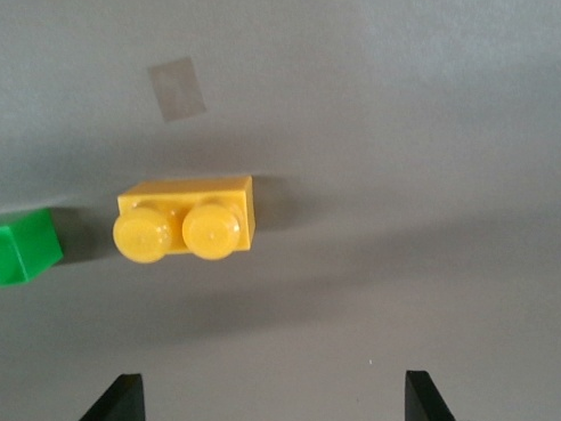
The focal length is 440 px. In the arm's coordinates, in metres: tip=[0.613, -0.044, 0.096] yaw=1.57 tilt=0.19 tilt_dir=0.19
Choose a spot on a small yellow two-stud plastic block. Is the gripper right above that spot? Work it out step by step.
Small yellow two-stud plastic block: at (203, 219)
Where the gripper would land: (280, 272)
Gap right in the picture ≈ -0.033 m
Gap up in the picture ≈ 0.048 m
Picture right, in the arm's axes = (cos(yaw), sin(yaw)) = (cos(1.57), sin(1.57)) = (0.001, 1.000)
Picture up, in the arm's axes = (-sin(yaw), cos(yaw)) = (-1.000, 0.001)
Move = gap right · picture right + gap up · picture up = -0.033 · (0.001, 1.000) + 0.048 · (-1.000, 0.001) = (-0.048, -0.033) m
Goal = tip + move = (0.613, -0.044) + (-0.048, -0.033) = (0.565, -0.077) m
Length of the move = √((-0.048)² + (-0.033)²) = 0.058 m
Lined up (within 0.02 m)? 0.058 ≥ 0.02, so no
